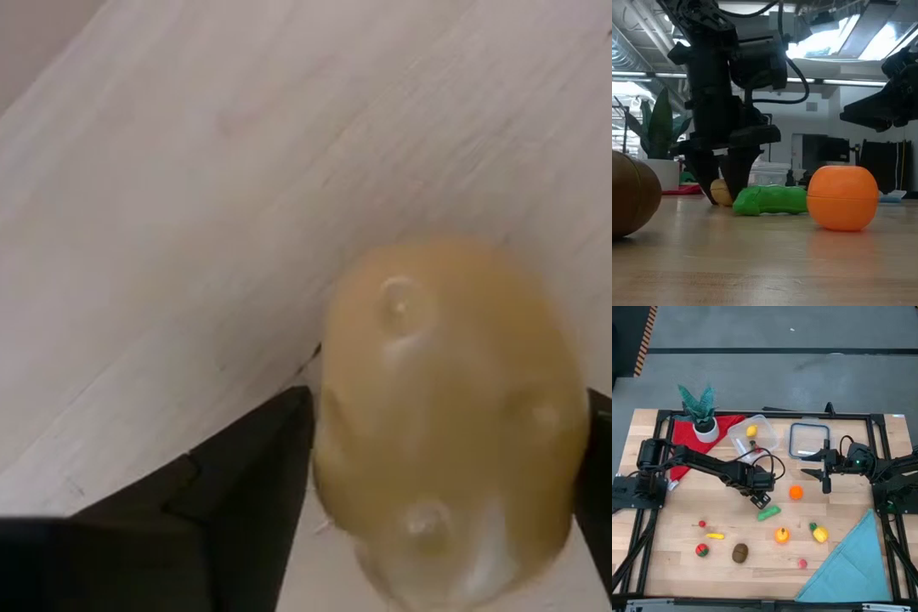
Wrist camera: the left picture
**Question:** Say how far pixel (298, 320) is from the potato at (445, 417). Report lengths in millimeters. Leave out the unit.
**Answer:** 38

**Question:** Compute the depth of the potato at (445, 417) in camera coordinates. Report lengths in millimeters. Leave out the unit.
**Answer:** 77

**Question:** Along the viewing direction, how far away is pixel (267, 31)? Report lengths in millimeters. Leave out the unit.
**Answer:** 101

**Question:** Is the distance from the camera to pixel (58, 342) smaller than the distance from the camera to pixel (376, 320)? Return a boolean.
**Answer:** false

